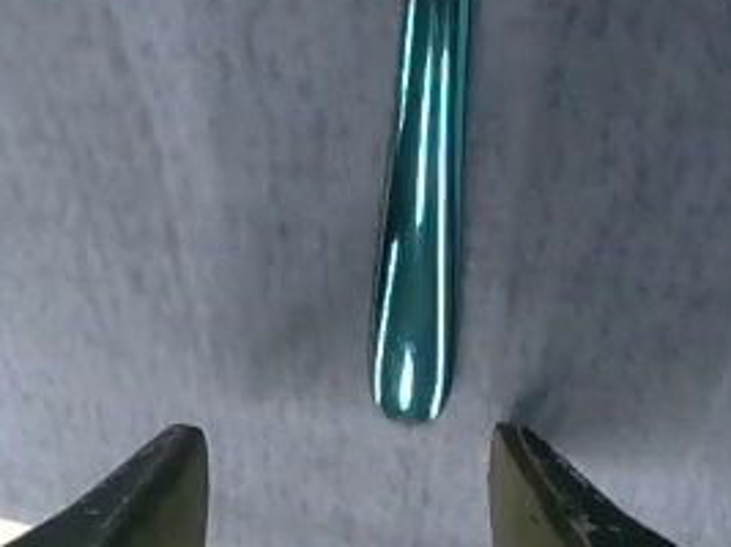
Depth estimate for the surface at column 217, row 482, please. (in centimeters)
17.5

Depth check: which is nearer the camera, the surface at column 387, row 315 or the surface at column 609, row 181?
surface at column 609, row 181

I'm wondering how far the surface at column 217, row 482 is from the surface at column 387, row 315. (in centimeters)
5.9

